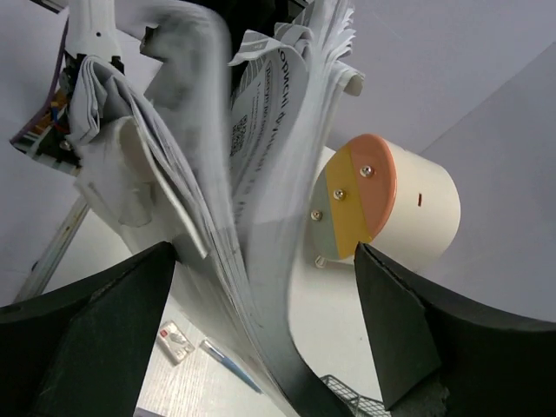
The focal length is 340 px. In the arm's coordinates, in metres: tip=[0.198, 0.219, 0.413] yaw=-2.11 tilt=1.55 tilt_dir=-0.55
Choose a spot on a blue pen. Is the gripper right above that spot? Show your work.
Blue pen: at (207, 347)
Going straight down, the gripper lands at: (117, 392)
Error right in the image: about 0.107 m
Error up in the image: about 0.074 m
Image right, in the arm's axes = (cos(yaw), sin(yaw)) = (cos(-2.11), sin(-2.11)) = (-0.513, -0.858)
Image up, in the arm's axes = (-sin(yaw), cos(yaw)) = (0.858, -0.513)
Move = error right * image right + error up * image up = 0.107 * (-0.513, -0.858) + 0.074 * (0.858, -0.513) = (0.009, -0.130) m
New position = tip + move = (0.198, 0.219) + (0.009, -0.130) = (0.207, 0.089) m
Distance to move = sqrt(0.009^2 + (-0.130)^2) = 0.130 m
Lined up (within 0.02 m)? 0.130 >= 0.02, so no
